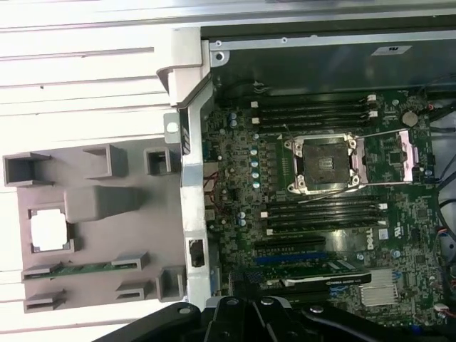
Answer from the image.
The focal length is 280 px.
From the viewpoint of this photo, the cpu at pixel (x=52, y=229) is 34.9 cm away.
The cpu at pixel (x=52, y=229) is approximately 4.6 cm in width.
